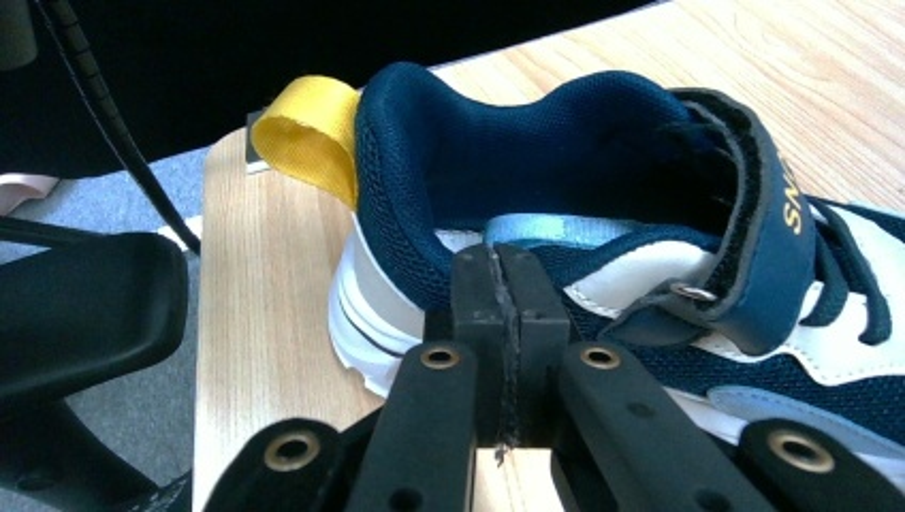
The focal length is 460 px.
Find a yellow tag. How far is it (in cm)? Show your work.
Position in the image: (304, 133)
Edge pixels: (298, 178), (345, 85)
Span in the image = sqrt((345 - 298)**2 + (178 - 85)**2) = 104 px
Physical span ~ 2.7 cm
Depth = focal length * physical span / span in the image = 460 * 2.7 / 104 = 11.9 cm
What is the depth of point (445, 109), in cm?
12.9
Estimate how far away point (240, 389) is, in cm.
18.3
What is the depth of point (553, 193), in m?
0.152
